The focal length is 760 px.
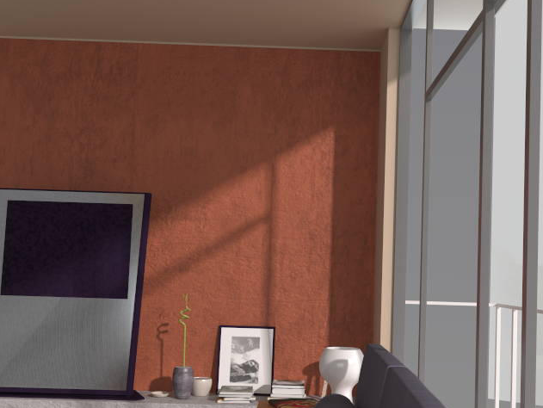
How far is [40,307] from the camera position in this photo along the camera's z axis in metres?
5.88

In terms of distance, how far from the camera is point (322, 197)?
249 inches

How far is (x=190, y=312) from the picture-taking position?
628 centimetres

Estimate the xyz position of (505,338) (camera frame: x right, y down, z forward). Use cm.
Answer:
(706, 406, 2251)

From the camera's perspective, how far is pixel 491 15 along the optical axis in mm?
3069

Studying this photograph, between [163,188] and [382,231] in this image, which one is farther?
[163,188]

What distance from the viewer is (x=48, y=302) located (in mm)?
5888

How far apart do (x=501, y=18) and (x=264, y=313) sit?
65.5 feet

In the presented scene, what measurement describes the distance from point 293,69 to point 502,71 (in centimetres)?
1861

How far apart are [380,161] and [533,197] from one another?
3.60 metres

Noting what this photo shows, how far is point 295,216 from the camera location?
6.32m

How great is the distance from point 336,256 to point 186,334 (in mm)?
1390

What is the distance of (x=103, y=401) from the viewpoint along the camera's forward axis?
18.6 ft

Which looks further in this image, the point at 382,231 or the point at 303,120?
the point at 303,120

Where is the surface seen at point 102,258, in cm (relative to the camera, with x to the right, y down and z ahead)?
(-129, 42, 592)

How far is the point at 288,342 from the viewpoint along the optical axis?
6.23m

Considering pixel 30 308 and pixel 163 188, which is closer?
pixel 30 308

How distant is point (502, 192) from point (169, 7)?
19.1 meters

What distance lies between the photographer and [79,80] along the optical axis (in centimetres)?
650

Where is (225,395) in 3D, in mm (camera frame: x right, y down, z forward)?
(-350, 1444, 5724)

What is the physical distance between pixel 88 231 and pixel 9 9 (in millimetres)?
1749
